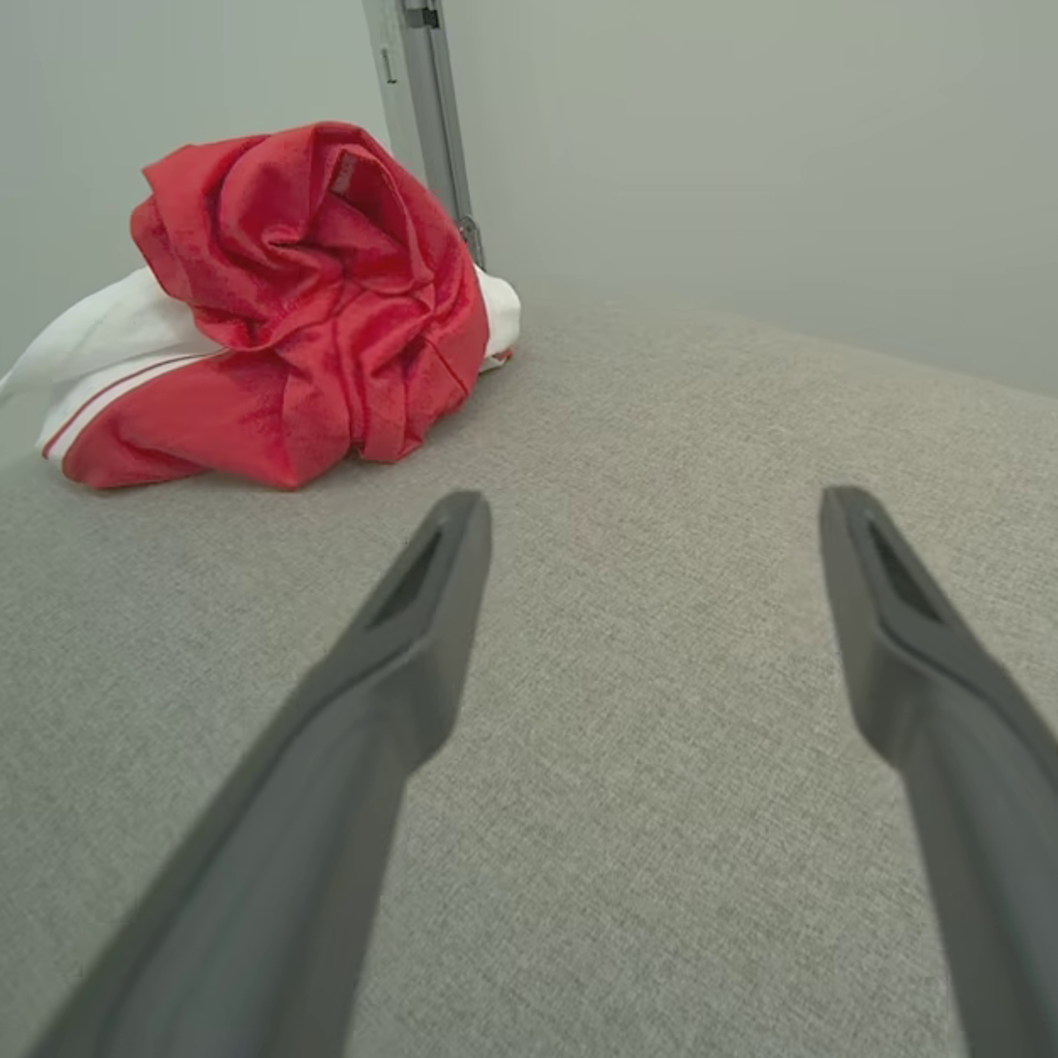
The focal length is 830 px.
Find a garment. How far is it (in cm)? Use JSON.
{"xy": [286, 306], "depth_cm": 38.5}
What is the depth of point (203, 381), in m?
0.388
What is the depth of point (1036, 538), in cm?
32.4
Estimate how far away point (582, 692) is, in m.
0.276
